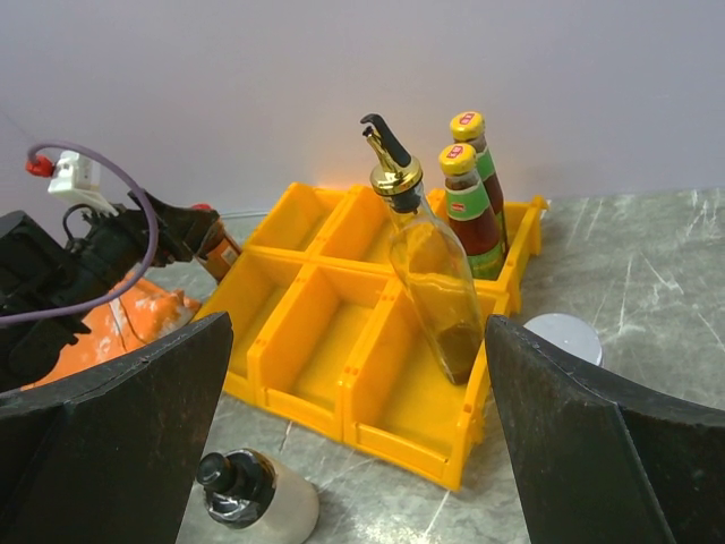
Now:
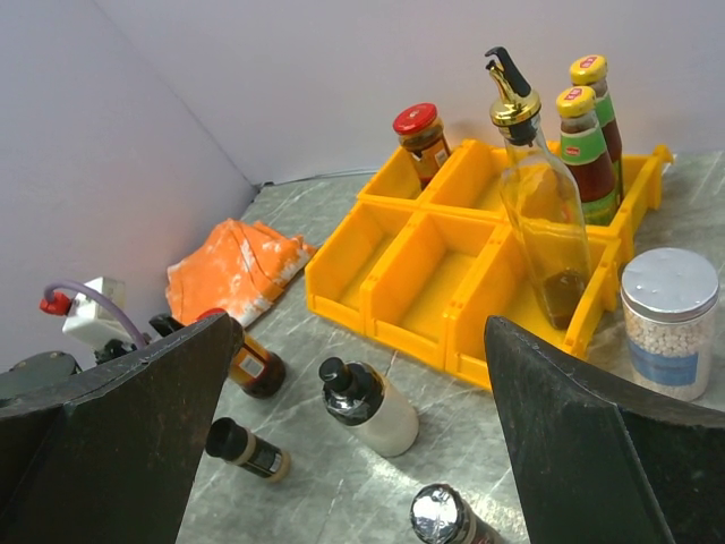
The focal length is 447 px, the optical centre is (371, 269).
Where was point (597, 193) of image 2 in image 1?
[484, 245]
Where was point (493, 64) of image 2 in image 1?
[370, 130]
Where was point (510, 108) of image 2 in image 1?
[391, 177]
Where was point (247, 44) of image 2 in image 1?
[107, 78]
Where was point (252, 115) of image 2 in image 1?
[119, 154]
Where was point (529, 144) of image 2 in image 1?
[414, 211]
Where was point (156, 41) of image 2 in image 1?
out of view
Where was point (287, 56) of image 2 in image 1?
[155, 93]
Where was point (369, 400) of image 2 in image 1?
[259, 496]
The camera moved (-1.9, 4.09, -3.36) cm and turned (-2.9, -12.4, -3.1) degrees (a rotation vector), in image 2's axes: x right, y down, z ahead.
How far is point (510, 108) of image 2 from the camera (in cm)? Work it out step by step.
In image 1: (391, 177)
Lens distortion: small
Corrected for the turn = (391, 177) rotated by (2.9, 12.4, 3.1) degrees = (497, 153)
Disparity in y = 153 - 108 = 45 px
Pixels from centre = 153 - 269 = -116 px
Depth = (focal length * move down - pixels from centre * move ahead) / disparity = (447 * 4.09 - (-116) * (-3.36)) / 45 = (1828.23 - 389.76) / 45 = 1438.47 / 45 = 32.0 cm
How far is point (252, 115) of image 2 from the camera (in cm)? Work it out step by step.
In image 1: (119, 154)
Lens distortion: small
Corrected for the turn = (119, 154) rotated by (2.9, 12.4, 3.1) degrees = (238, 131)
Disparity in y = 131 - 115 = 16 px
Pixels from centre = 131 - 269 = -138 px
Depth = (focal length * move down - pixels from centre * move ahead) / disparity = (447 * 4.09 - (-138) * (-3.36)) / 16 = (1828.23 - 463.68) / 16 = 1364.55 / 16 = 85.3 cm
